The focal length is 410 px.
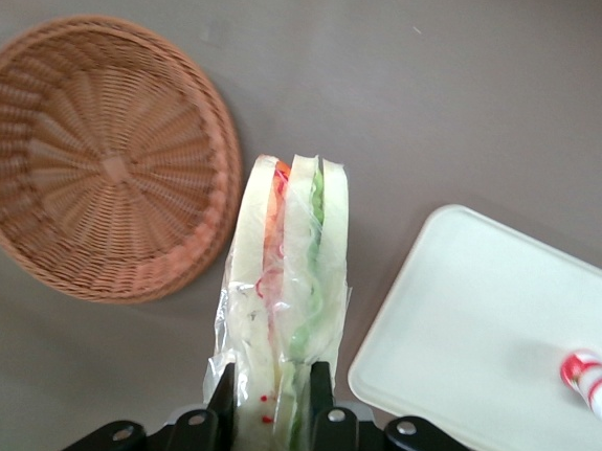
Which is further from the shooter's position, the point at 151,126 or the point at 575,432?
the point at 575,432

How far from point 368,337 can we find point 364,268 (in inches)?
3.31

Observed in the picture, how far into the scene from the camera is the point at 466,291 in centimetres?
47.3

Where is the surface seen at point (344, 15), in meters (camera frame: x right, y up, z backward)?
(0.047, 0.223, -0.433)

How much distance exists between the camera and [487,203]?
1.498 feet

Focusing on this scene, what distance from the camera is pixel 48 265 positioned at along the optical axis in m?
0.45

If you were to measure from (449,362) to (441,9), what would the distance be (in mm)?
400

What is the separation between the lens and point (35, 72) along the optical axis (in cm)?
42.7

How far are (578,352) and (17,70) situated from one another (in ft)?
2.29

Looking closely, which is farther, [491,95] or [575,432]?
[575,432]

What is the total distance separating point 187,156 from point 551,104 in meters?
0.40

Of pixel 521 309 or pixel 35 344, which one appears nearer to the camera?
pixel 521 309

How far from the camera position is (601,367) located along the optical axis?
0.45m

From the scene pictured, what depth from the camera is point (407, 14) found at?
0.43 meters

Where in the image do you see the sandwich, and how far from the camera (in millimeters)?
[286,313], 155 millimeters

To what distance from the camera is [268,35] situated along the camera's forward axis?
440 mm

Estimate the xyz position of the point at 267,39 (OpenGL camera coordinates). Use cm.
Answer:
(-3.6, 20.1, -44.1)

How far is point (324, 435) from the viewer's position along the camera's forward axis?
0.10 m
